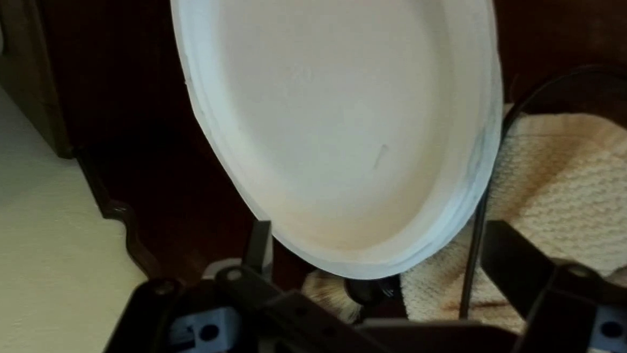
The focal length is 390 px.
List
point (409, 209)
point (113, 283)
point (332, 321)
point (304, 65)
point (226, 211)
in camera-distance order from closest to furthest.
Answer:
point (332, 321) → point (409, 209) → point (304, 65) → point (113, 283) → point (226, 211)

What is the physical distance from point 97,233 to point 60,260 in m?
0.040

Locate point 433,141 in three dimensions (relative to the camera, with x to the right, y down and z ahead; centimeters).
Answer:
(6.2, -1.8, 20.6)

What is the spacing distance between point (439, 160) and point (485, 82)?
46mm

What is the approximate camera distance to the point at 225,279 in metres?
0.112

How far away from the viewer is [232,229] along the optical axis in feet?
1.286

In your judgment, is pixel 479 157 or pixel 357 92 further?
pixel 357 92

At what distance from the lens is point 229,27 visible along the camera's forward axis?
0.288 metres

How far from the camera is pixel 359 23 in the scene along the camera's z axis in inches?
8.45

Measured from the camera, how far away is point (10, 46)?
35.8cm

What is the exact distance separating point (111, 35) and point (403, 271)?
13.02 inches

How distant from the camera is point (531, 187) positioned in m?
0.200

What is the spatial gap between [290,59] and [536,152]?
0.509 ft

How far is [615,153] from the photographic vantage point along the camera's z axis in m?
0.162

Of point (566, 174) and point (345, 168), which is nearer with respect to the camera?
point (566, 174)

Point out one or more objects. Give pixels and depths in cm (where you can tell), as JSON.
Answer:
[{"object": "black cable", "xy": [477, 230]}, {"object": "shaving brush", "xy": [332, 295], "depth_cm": 32.3}]

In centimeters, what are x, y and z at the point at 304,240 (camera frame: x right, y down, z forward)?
(-0.7, 4.8, 29.8)

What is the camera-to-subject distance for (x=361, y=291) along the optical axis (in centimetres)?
30.3
